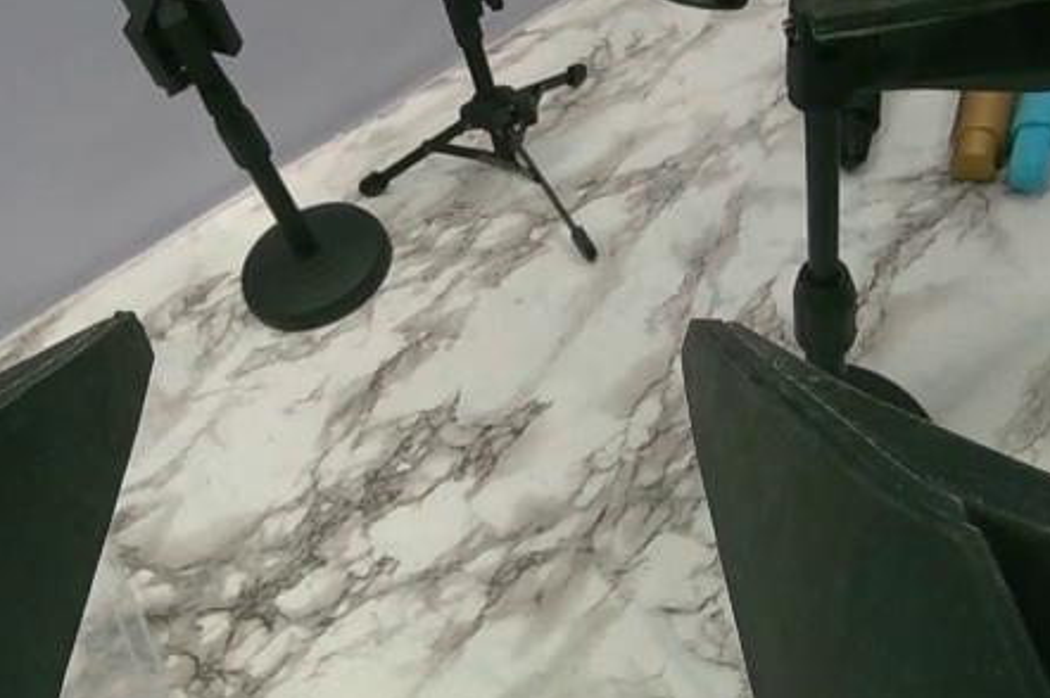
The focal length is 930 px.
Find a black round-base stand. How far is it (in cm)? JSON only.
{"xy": [293, 290], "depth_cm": 63.8}
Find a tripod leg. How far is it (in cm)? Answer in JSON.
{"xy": [519, 153], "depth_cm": 63.5}
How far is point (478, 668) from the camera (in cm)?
44.4
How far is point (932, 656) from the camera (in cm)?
7.2
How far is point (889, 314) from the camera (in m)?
0.516
